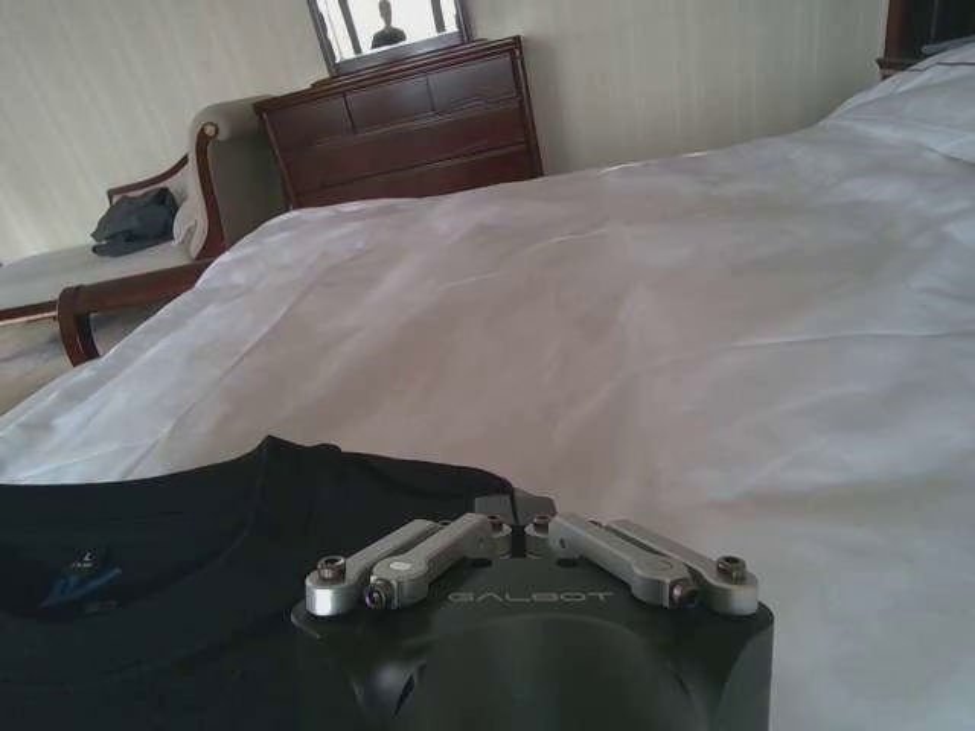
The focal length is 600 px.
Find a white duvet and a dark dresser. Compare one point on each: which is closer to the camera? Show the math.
White duvet: pixel (712, 349), depth: about 43.4 cm
Dark dresser: pixel (434, 122), depth: about 251.4 cm
Compare the depths: 43.4 < 251.4
Answer: white duvet
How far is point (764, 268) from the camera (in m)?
0.533
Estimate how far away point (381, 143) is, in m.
2.571
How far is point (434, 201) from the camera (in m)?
1.126
